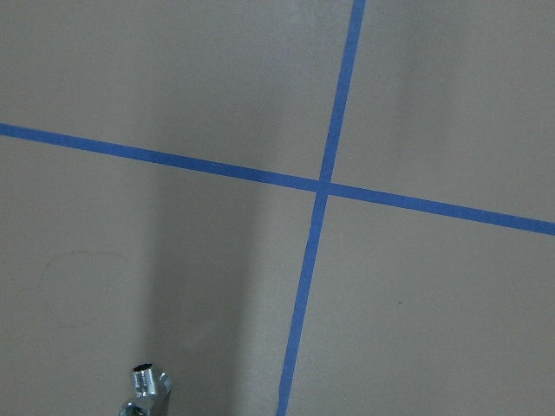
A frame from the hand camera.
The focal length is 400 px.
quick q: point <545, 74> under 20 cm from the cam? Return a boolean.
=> false
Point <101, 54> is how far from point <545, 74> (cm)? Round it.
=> 37 cm
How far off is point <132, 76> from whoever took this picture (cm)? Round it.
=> 34 cm
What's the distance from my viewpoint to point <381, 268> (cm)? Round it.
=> 34 cm
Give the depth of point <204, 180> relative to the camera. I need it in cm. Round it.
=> 34 cm
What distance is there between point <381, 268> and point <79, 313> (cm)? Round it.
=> 27 cm
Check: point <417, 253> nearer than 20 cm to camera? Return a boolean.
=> false
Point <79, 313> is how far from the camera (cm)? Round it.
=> 36 cm
